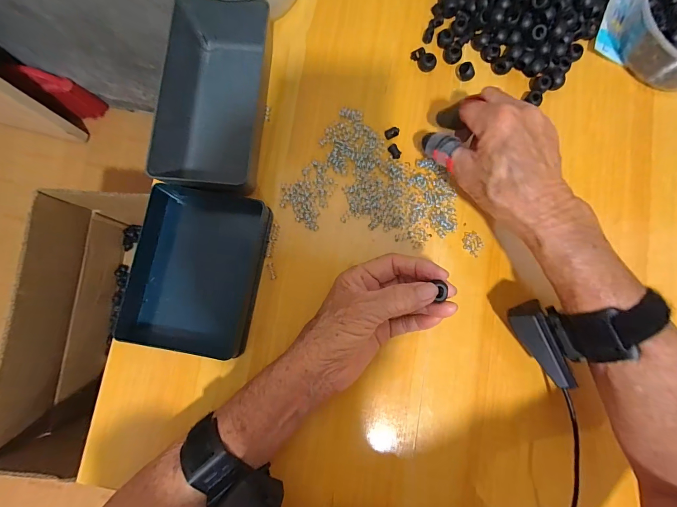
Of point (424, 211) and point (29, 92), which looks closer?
point (424, 211)

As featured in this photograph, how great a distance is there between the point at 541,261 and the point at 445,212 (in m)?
0.110

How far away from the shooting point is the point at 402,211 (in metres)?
0.337

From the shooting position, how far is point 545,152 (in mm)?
248

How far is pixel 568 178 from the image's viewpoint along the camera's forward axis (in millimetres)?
343

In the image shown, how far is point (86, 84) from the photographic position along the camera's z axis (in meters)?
0.833

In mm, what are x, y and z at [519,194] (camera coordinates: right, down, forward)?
(132, -43, 245)

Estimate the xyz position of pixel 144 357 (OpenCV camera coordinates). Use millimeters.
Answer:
(-178, 96, 310)

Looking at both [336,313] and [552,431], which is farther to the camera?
[552,431]

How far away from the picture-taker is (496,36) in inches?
13.85

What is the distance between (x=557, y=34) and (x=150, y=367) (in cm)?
51.4

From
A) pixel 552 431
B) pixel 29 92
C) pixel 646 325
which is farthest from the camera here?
pixel 29 92

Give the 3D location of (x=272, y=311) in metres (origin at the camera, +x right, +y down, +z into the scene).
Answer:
(-0.063, 0.055, 0.322)

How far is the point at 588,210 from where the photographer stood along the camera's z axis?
24.8cm

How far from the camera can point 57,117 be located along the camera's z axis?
83.8 cm

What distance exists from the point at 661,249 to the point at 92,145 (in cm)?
116.9

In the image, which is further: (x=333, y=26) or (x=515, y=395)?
(x=333, y=26)

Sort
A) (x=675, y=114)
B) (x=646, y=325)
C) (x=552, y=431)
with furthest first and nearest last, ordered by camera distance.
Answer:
(x=675, y=114)
(x=552, y=431)
(x=646, y=325)

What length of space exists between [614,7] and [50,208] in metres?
0.862

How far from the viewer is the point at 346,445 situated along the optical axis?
1.002 feet

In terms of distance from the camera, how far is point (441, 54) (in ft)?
1.196

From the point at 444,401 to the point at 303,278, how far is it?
0.175m

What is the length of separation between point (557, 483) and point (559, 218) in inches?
9.51
